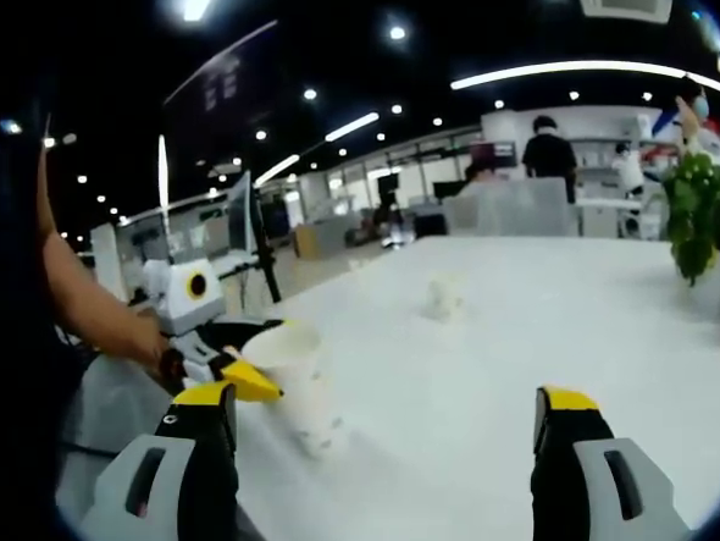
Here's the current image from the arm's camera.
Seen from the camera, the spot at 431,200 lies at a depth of 5525mm.
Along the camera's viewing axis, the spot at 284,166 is 5602mm out.
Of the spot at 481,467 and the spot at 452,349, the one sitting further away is the spot at 452,349.
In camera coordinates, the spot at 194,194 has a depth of 5325mm.
